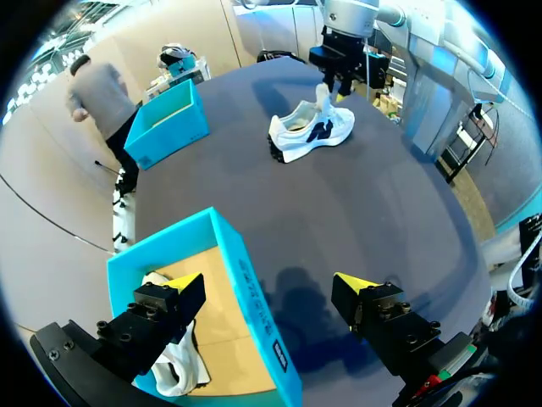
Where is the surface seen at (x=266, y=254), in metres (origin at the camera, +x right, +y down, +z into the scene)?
(-0.006, 0.099, 0.369)

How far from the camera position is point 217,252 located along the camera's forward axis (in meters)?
0.381

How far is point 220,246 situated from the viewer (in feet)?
0.794

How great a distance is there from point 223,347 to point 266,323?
142 mm

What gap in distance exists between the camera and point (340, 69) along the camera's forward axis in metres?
0.256

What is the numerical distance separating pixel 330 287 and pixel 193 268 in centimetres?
30.2

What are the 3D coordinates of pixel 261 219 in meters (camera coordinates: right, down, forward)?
(-0.019, 0.026, 0.408)

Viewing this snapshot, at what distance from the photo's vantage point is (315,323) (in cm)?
28.9

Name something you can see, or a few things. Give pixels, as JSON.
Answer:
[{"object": "shoebox", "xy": [255, 298]}]

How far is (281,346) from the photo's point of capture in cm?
25.3

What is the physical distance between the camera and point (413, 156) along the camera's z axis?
0.419 metres

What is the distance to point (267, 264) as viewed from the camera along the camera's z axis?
359mm

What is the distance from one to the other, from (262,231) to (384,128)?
535mm

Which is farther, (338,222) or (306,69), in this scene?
(306,69)

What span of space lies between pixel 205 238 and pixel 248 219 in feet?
0.375

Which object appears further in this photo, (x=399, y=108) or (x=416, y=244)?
(x=399, y=108)

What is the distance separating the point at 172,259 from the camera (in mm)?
365

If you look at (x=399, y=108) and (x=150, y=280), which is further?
(x=399, y=108)
